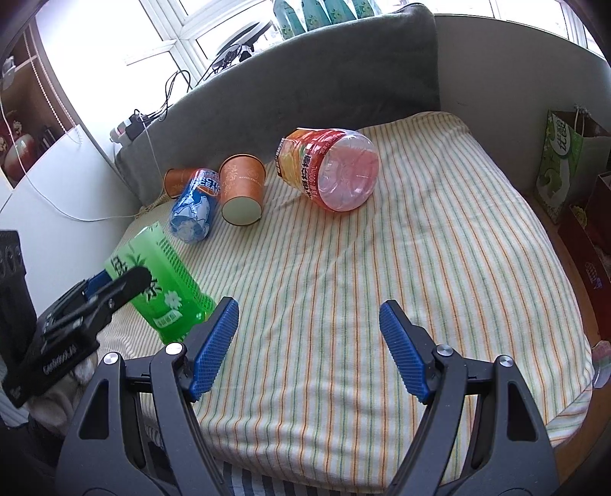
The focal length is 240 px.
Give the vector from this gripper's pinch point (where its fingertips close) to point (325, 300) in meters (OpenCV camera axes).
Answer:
(0.014, 0.009, 0.051)

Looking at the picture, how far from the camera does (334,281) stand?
0.189 meters

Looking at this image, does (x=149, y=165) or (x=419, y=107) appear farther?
(x=149, y=165)

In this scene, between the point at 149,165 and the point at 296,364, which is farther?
the point at 149,165

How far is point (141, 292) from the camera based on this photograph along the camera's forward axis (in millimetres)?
127

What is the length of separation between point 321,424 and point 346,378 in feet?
0.122

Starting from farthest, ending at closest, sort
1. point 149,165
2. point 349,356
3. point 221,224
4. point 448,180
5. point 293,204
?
point 149,165 > point 221,224 > point 293,204 > point 448,180 > point 349,356

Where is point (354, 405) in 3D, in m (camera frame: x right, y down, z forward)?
(0.031, 0.103, 0.121)

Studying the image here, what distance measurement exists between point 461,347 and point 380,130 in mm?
311

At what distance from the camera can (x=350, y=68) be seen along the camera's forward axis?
0.999ft

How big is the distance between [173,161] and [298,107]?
319 millimetres

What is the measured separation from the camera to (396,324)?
0.088 m

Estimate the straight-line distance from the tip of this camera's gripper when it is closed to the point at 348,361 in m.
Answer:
0.052

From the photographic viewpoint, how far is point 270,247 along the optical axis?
0.254 meters

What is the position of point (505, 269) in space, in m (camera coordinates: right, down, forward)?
(0.142, 0.020, 0.123)

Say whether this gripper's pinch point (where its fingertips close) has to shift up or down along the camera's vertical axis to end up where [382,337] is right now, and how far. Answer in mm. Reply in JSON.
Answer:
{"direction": "down", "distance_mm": 26}

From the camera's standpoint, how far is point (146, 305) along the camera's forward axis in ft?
0.473

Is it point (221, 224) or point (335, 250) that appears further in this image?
point (221, 224)

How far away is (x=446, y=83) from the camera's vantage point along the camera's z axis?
11.16 inches

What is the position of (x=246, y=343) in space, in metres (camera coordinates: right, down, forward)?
(-0.050, 0.084, 0.181)

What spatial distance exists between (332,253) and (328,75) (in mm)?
307

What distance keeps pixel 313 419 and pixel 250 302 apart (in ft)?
0.392

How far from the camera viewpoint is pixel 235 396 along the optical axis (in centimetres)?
15.0

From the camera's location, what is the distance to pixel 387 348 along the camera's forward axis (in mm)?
135

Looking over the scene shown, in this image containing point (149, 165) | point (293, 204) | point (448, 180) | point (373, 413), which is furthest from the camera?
point (149, 165)

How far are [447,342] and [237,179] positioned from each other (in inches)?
10.87

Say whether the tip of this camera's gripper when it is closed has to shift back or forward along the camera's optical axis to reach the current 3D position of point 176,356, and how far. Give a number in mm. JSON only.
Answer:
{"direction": "back", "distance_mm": 65}
